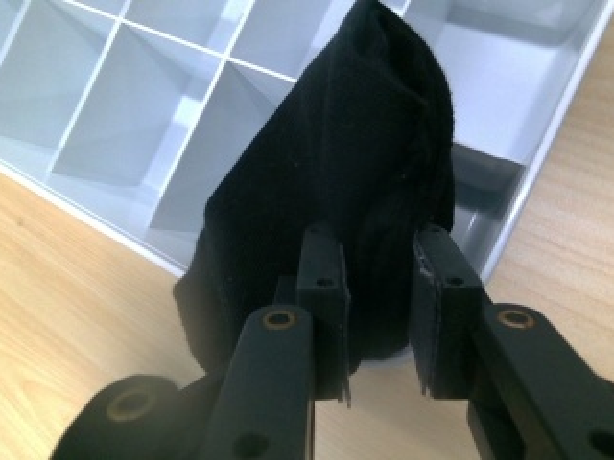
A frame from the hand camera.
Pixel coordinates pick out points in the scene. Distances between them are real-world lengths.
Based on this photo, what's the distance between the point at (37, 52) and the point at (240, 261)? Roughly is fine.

about 0.20 m

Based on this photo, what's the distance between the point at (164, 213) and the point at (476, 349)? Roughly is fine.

about 0.14 m

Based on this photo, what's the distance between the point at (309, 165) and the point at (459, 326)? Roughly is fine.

about 0.05 m

